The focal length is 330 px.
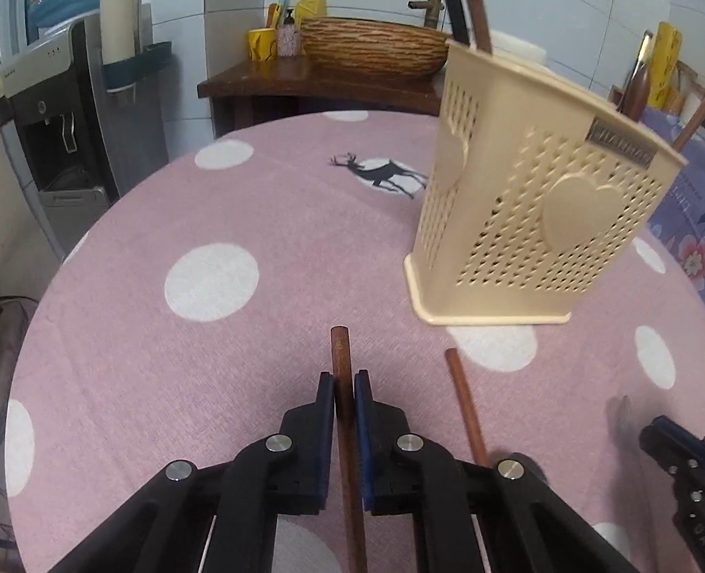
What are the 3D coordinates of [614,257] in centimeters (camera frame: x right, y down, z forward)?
(16.8, -2.1, 15.8)

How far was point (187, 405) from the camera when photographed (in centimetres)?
14.9

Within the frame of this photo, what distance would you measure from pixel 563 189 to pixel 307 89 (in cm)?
63.8

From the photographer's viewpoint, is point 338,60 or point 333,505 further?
point 338,60

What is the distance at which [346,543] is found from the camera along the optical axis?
0.113 m

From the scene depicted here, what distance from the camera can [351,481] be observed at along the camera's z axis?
0.109 meters

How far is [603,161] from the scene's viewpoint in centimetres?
10.6

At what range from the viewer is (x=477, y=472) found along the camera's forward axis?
6.5 cm

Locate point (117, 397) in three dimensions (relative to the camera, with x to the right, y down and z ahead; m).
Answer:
(-0.135, 0.063, 0.143)

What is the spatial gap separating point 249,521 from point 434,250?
0.157 m

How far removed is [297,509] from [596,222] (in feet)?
0.594

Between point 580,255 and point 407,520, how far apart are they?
174 mm

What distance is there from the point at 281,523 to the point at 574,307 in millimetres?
256

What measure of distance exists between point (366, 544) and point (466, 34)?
23.3 cm

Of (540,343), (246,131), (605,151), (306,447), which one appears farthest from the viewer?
(246,131)

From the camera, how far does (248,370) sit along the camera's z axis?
0.550ft

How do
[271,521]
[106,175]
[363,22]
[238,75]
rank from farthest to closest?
[238,75], [106,175], [363,22], [271,521]

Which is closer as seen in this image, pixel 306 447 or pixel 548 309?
pixel 306 447

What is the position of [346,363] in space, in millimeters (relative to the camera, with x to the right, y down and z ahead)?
(-2, 30, 125)

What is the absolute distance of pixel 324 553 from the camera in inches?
4.30

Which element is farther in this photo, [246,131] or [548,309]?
[246,131]

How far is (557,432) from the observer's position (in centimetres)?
15.4

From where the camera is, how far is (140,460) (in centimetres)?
12.3
